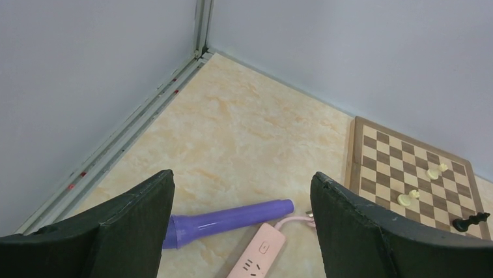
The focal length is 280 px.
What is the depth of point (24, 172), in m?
0.402
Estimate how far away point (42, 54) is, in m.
0.341
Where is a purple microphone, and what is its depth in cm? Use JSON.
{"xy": [189, 228], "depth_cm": 41.1}
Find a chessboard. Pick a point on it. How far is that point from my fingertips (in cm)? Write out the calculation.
Where the fingertips would meet: at (239, 179), depth ≈ 14.9 cm
Chessboard: at (391, 158), depth ≈ 60.4 cm
Forward = object depth - fingertip depth = 60.4 - 14.9 = 45.5 cm
Right of the fingertips ≈ 32.7 cm
Down from the fingertips ≈ 1.6 cm
Total distance = √(forward² + right² + down²) = √(45.5² + 32.7² + 1.6²) = 56.1 cm
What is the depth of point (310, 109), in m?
0.675
